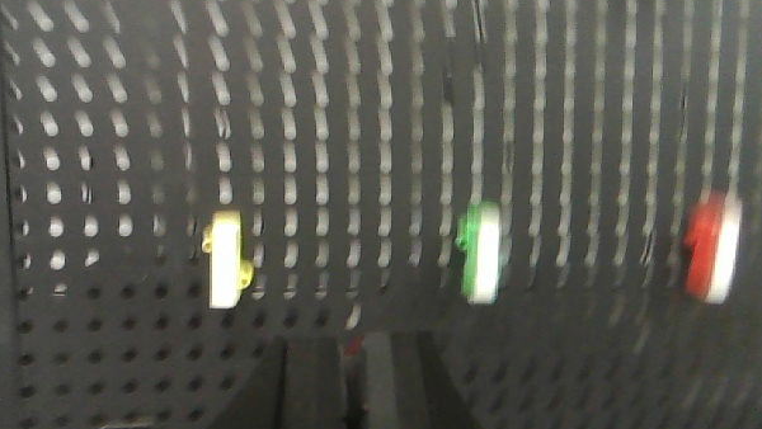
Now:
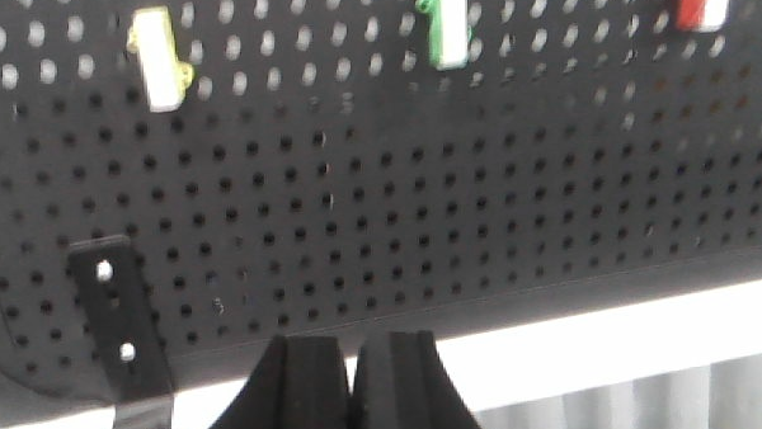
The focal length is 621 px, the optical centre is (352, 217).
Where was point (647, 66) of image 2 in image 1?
[657, 325]
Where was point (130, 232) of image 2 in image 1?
[161, 417]
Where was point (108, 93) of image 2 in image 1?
[174, 285]
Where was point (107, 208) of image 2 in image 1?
[147, 391]
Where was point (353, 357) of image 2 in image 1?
out of view
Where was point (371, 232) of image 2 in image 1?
out of view
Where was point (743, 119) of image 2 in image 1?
[746, 386]
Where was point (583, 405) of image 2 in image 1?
out of view
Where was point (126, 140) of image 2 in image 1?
[179, 329]
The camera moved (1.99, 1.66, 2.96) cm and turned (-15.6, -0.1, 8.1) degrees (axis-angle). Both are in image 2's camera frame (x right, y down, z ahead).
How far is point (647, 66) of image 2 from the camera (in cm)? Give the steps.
Same point in image 1: (657, 325)
Lens distortion: small
With the camera's turn undone = (657, 325) rotated by (15.6, 0.1, -8.1) degrees = (658, 111)
Shift in y = 111 - 66 = 45 px
Pixels from centre = 111 - 217 = -106 px
Depth = (focal length * move down - pixels from centre * move ahead) / shift = (621 * 1.66 - (-106) * 2.96) / 45 = (1030.86 - (-313.76)) / 45 = 1344.62 / 45 = 29.9 cm
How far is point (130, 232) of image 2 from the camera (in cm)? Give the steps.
Same point in image 1: (161, 417)
Lens distortion: small
With the camera's turn undone = (161, 417) rotated by (15.6, 0.1, -8.1) degrees = (189, 265)
Shift in x = 189 - 130 = 59 px
Pixels from centre = 189 - 352 = -163 px
Depth = (focal length * move right - pixels from centre * move ahead) / shift = (621 * 1.99 - (-163) * 2.96) / 59 = (1235.79 - (-482.48)) / 59 = 1718.27 / 59 = 29.1 cm
